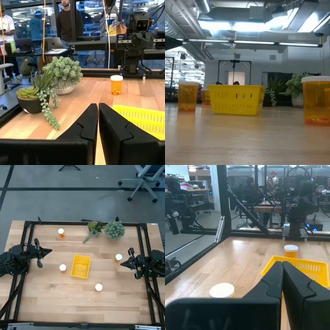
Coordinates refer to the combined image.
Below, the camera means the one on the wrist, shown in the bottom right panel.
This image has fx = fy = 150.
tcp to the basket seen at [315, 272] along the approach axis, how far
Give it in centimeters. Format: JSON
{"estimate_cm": 25.6}
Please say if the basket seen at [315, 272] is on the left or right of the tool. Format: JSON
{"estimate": "right"}
